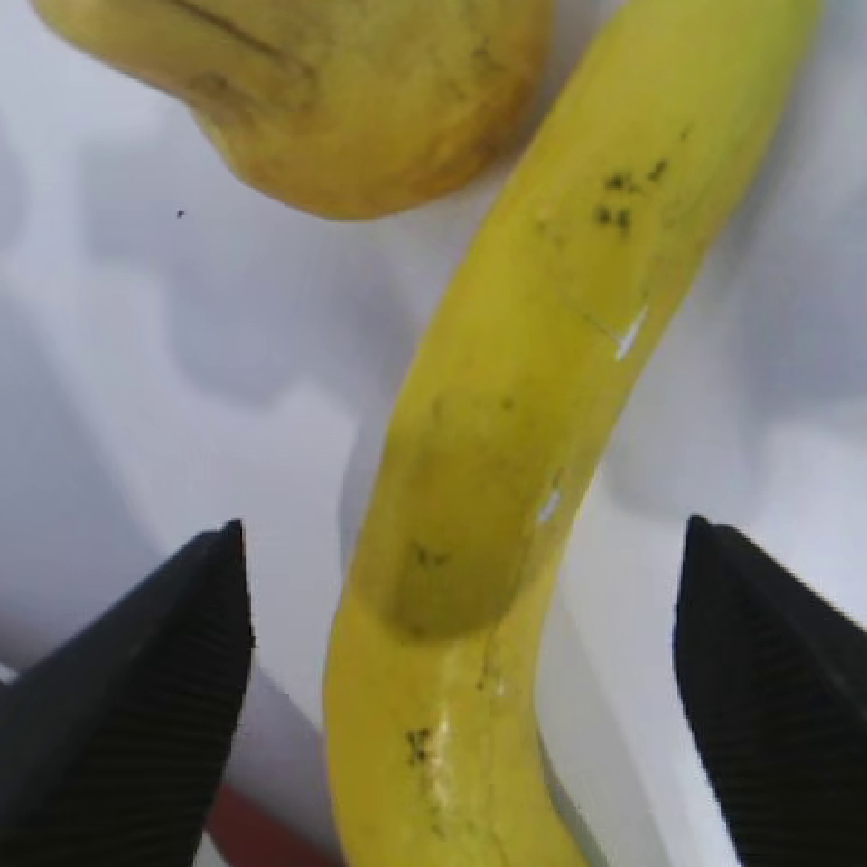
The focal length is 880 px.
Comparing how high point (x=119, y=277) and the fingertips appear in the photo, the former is higher.
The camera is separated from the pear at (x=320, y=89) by 13.1 centimeters.
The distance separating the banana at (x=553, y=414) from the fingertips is 3.1 centimeters.
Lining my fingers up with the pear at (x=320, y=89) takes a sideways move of 1.9 centimeters left.
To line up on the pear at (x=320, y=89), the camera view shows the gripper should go up.
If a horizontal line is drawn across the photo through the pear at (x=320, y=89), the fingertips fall below it.
